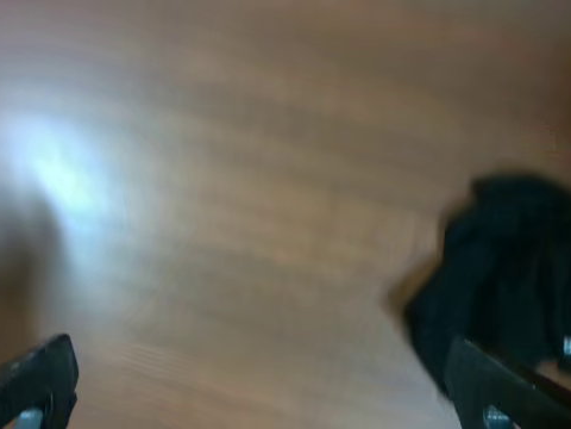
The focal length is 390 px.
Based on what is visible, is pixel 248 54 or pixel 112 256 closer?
pixel 112 256

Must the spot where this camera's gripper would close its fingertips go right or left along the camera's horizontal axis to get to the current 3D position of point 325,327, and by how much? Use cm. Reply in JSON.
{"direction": "right", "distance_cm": 4.8}

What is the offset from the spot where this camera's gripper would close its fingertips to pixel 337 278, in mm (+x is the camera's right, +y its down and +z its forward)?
(63, 39, 354)

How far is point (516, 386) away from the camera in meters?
0.072

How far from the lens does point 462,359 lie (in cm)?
9.0

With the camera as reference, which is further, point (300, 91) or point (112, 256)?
point (300, 91)

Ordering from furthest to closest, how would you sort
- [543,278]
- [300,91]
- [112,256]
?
[300,91] → [112,256] → [543,278]

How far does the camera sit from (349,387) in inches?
16.58

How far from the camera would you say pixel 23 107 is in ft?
1.579

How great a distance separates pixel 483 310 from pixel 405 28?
1.236 ft

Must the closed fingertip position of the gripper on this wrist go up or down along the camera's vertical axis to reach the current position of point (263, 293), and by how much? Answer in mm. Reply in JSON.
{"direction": "down", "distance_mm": 56}

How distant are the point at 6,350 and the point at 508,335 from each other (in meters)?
0.546

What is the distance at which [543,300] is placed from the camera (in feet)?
1.323

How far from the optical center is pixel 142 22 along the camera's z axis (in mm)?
517

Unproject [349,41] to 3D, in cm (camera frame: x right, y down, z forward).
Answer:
(8.6, -23.4, 52.2)

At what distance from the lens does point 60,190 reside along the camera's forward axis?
18.04 inches

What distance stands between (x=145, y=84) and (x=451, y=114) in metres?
0.398

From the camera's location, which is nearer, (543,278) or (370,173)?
(543,278)

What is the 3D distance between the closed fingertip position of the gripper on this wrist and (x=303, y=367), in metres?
0.356

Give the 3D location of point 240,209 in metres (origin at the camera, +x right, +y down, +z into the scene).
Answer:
(-0.054, -0.007, 0.462)

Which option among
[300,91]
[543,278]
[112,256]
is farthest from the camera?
[300,91]

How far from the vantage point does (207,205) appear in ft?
1.514

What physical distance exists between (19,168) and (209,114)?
0.804 feet

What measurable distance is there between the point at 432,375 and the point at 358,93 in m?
0.348

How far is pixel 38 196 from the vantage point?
1.494 ft

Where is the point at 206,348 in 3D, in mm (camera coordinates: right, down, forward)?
(-88, 148, 424)

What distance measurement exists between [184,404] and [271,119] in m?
0.346
